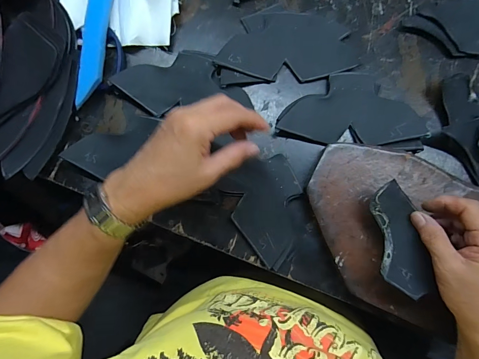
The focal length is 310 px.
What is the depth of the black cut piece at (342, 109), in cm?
38.4
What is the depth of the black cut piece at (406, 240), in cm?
32.3
